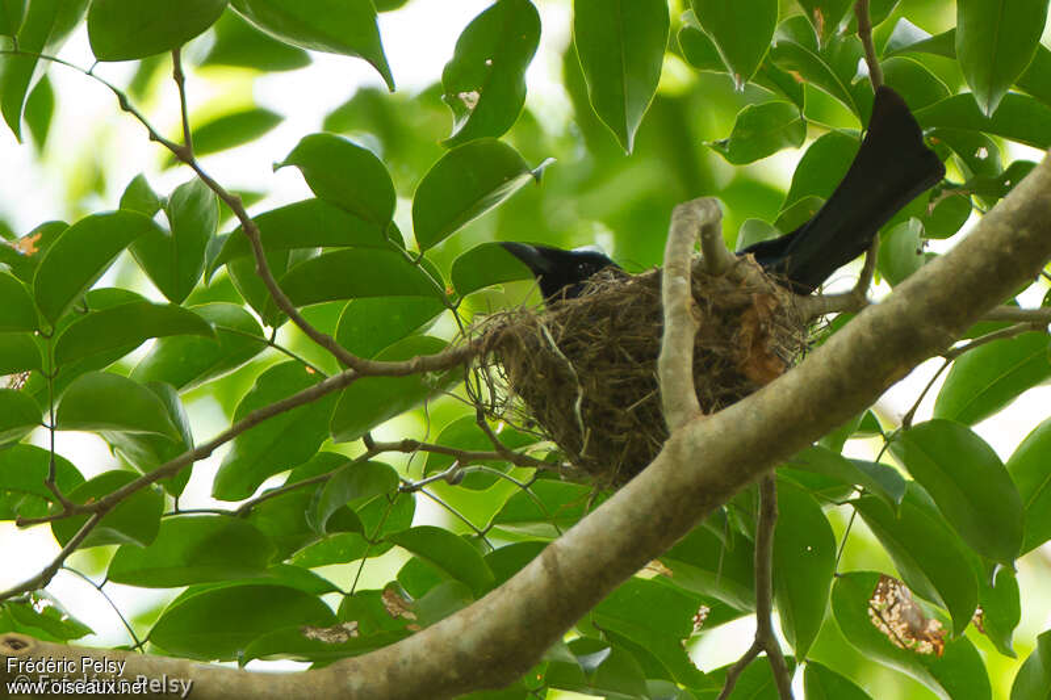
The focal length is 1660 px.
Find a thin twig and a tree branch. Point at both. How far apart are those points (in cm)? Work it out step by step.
Thin twig: at (200, 449), depth ≈ 72.3 cm
Tree branch: at (681, 309), depth ≈ 63.6 cm
Difference across the image ≈ 20.9 cm
Depth difference = 72.3 - 63.6 = 8.7 cm
Total distance = √(difference across the image² + depth difference²) = √(20.9² + 8.7²) = 22.6 cm
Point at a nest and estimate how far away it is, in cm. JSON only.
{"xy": [619, 361], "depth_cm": 77.0}
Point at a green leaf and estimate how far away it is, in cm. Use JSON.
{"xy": [234, 619], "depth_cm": 75.2}
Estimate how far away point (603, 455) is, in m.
0.763
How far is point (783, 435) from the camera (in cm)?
58.3
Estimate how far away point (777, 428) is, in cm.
58.2
